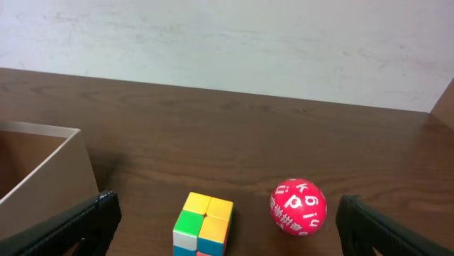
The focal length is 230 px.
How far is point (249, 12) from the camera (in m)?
0.515
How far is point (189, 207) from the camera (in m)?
0.233
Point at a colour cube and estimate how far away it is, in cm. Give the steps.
Position in the image: (201, 230)
Opposite edges: (177, 222), (227, 233)
Size in pixels = sqrt((227 - 177)^2 + (233 - 222)^2) = 51 px
True size: about 4.9 cm
Depth = focal length * true size / size in pixels = 230 * 4.9 / 51 = 22.1 cm
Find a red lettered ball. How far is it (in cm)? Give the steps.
Position in the image: (299, 208)
Opposite edges: (269, 207), (326, 207)
Size in pixels = 326 - 269 = 57 px
True size: about 6.0 cm
Depth = focal length * true size / size in pixels = 230 * 6.0 / 57 = 24.2 cm
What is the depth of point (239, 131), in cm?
45.4
